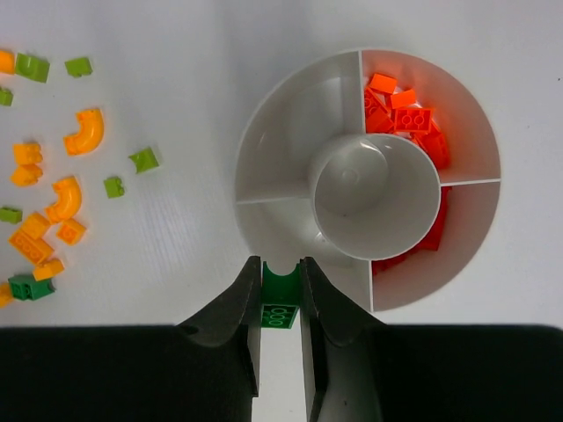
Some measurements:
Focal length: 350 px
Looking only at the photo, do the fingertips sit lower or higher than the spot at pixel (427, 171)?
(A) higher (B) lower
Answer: B
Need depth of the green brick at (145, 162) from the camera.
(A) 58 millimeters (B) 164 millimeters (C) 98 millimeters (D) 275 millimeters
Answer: D
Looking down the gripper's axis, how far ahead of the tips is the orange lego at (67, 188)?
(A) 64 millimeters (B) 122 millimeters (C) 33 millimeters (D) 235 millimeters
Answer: B
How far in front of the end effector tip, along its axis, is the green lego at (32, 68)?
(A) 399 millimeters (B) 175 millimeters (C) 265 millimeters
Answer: B
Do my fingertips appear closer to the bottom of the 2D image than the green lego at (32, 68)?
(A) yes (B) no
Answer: A
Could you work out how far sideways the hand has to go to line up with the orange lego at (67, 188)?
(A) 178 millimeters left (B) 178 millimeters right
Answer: A
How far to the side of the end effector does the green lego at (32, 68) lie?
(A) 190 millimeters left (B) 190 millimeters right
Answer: A
